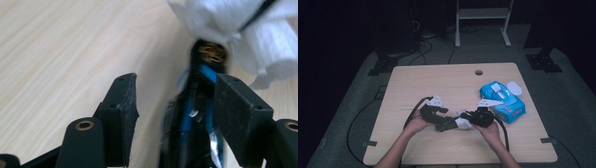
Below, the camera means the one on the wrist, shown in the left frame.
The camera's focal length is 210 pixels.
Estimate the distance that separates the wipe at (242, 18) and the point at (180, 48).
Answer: They're about 12.2 centimetres apart.
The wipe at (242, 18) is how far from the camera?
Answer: Roughly 10.2 centimetres.
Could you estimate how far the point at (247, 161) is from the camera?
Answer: Close to 6.9 centimetres.
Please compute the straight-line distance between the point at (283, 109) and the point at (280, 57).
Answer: Estimated: 11.6 centimetres.
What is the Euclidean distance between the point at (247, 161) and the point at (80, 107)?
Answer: About 15.4 centimetres, straight-line.
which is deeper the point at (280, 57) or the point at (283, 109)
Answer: I think the point at (283, 109).
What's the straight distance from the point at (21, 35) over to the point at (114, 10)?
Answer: It comes to 10.5 centimetres.
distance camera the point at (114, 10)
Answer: About 24.9 centimetres.
